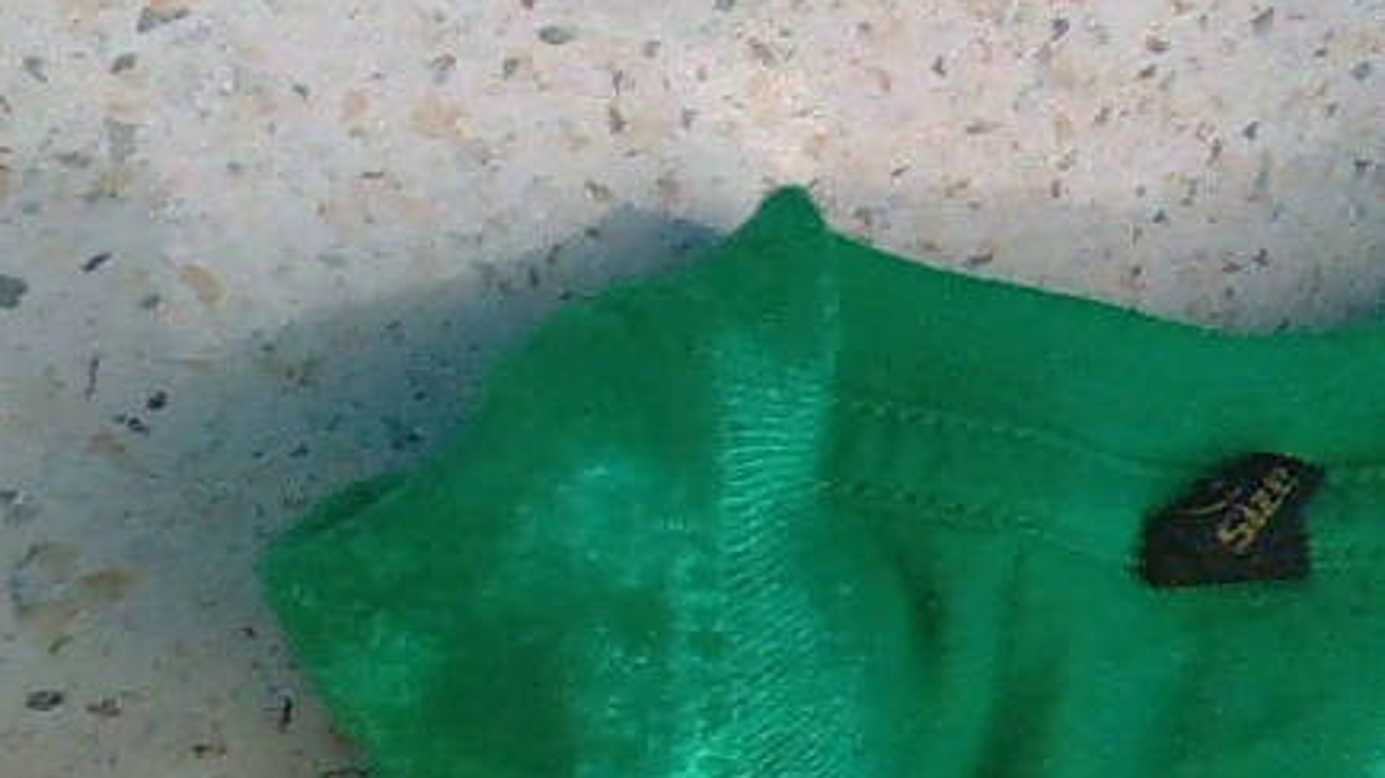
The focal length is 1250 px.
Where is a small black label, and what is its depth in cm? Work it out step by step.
Location: (1223, 521)
Endpoints: (1147, 521), (1306, 521)
Size in the image = 1306 - 1147 = 159 px
Actual size ~ 1.7 cm
Distance = focal length * actual size / size in the image = 1250 * 1.7 / 159 = 13.4 cm
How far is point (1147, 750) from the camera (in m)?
0.132
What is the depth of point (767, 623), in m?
0.105
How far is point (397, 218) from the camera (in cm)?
10.9
